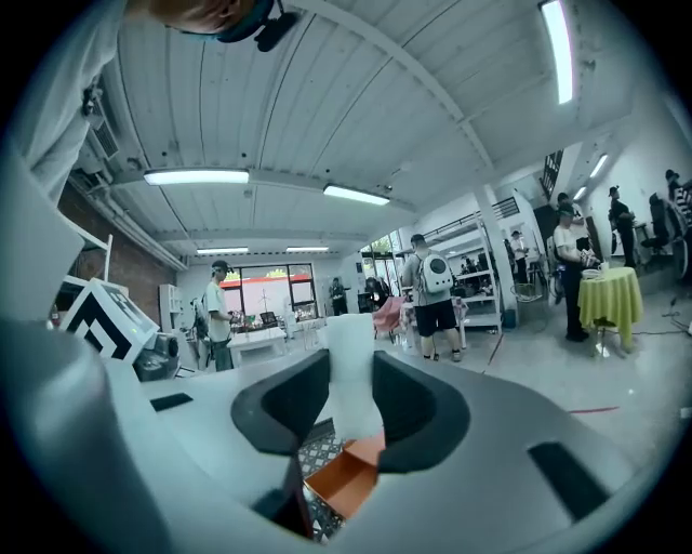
Depth estimate for the spot at (402, 305), please.
=> around 2.46m
How far is the spot at (402, 305) away from the spot at (313, 211)?
=> around 2.48m
How much distance separates the camera from the spot at (306, 165)?
=> around 1.95m
